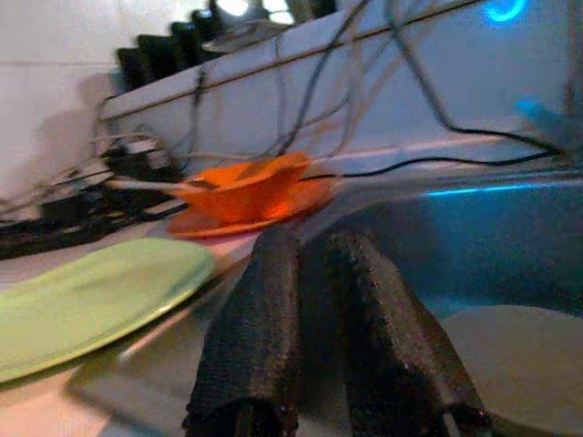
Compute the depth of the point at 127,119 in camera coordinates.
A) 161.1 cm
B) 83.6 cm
B
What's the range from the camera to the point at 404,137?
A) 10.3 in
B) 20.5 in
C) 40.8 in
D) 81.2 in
B
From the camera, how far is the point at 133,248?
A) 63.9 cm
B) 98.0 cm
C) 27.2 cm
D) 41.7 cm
D
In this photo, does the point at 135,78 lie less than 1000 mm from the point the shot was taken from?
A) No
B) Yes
B
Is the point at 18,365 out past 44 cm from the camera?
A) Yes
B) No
B
